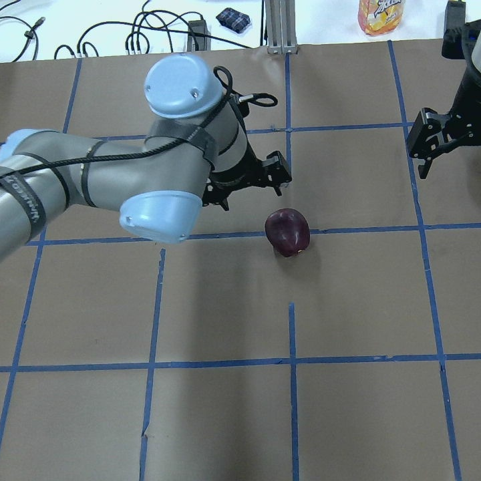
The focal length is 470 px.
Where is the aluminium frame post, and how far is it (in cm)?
(280, 15), 97.3 cm
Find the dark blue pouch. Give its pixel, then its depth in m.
(234, 21), 1.206 m
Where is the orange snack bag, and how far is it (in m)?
(375, 17), 1.141 m
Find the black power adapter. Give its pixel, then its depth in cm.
(199, 37), 117.2 cm
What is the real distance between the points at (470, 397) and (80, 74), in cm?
105.4
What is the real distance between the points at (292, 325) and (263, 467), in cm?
22.8
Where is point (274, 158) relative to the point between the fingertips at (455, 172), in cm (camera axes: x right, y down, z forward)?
-24.4, -2.7, 5.2
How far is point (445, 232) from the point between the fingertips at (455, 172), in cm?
26.3
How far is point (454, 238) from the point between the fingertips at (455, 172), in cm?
26.6
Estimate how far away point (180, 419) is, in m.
0.757
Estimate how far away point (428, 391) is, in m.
0.752
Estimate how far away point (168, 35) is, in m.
1.203
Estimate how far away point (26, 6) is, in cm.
130.4
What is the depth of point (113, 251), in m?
0.892
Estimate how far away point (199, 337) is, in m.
0.808
